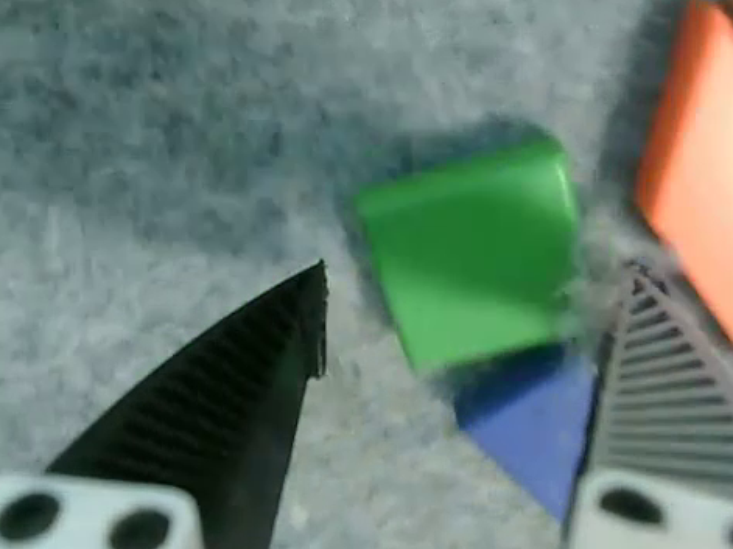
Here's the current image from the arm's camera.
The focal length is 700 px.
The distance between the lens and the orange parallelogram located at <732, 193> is 0.111 metres.
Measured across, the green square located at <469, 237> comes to 0.033 metres.
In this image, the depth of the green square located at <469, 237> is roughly 0.114 metres.
